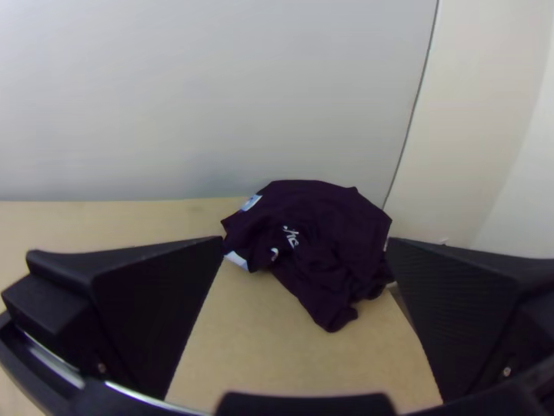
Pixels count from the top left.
Camera-to-spot at pixel (x=165, y=57) range (mm)? Format: JSON
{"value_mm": 429}
Measure how far the spot at pixel (x=449, y=257) and the spot at pixel (x=165, y=57) are from each other. In mm, please. Format: JSON
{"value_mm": 551}
So how far away from us is the spot at pixel (x=467, y=69) in this picture (mm)? Format: JSON
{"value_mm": 574}
Determine whether the spot at pixel (x=234, y=337) is located at a distance greater than 200 millimeters from the camera. Format: JSON
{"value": true}
Depth to the spot at pixel (x=384, y=68), please. In mm, please. Format: JSON
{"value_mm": 549}
How far back from the lens is the spot at pixel (x=521, y=229) (mm)? Format: JSON
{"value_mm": 945}
